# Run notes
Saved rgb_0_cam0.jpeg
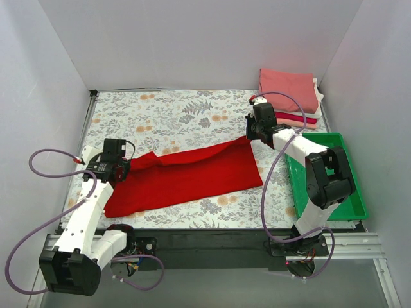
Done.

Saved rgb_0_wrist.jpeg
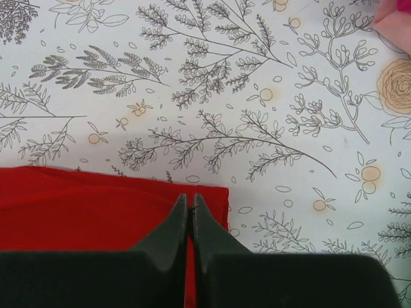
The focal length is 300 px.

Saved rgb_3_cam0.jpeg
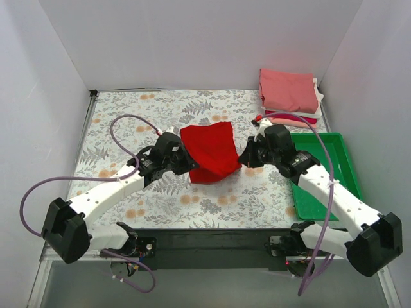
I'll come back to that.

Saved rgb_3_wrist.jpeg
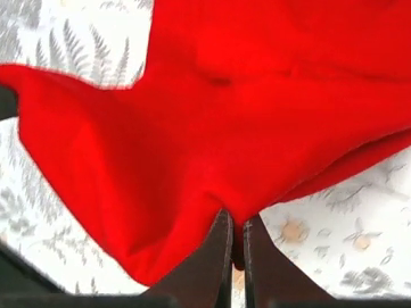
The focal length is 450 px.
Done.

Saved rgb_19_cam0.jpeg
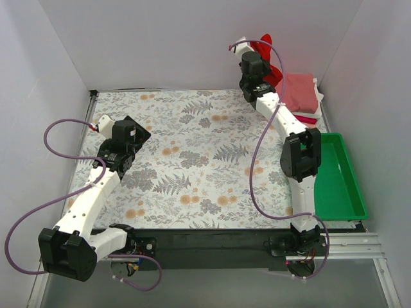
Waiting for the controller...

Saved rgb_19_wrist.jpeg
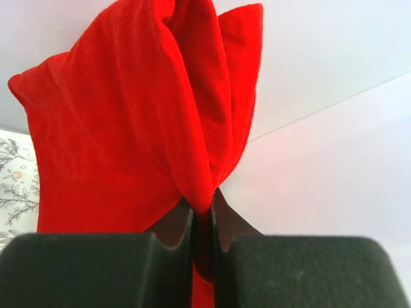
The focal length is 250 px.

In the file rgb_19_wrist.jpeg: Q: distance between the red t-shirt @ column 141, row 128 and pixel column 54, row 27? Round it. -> About 17 cm.
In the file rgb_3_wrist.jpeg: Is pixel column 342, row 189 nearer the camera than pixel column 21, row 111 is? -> no
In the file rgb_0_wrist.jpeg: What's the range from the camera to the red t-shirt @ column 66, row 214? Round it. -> About 22 cm from the camera.
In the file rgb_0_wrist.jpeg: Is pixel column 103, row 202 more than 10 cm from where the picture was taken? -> yes
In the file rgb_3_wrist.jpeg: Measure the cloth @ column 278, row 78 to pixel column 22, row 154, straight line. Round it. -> Estimated: 27 cm.
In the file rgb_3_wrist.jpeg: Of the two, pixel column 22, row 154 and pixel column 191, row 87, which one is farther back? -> Pixel column 22, row 154, by depth.
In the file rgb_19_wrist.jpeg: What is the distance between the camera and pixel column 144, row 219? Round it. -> That's 14 cm.
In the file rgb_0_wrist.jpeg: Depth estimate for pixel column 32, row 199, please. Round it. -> 22 cm.
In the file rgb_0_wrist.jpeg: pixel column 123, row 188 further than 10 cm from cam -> yes
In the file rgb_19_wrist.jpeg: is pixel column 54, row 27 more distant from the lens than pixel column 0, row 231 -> no
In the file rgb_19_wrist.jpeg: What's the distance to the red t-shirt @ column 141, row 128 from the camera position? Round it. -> Depth: 13 cm.
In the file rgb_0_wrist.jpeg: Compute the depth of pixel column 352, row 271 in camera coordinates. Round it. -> 3 cm from the camera.
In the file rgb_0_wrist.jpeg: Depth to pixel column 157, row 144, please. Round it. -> Estimated at 22 cm.
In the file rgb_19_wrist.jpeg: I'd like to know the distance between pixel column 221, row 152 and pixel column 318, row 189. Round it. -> 38 cm or so.
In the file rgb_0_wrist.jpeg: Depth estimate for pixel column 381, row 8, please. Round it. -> Looks like 21 cm.
